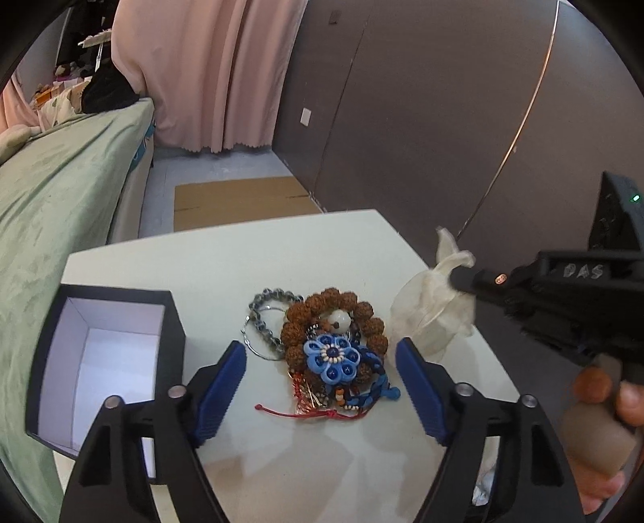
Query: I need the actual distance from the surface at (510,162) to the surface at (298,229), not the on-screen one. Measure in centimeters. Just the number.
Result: 53.0
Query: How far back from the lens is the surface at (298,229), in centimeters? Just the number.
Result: 30.5
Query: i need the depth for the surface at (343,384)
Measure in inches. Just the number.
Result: 6.3
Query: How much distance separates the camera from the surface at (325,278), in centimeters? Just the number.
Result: 26.1
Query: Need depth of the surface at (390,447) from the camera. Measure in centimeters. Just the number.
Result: 15.3
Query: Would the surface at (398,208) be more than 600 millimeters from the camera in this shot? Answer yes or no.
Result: Yes.
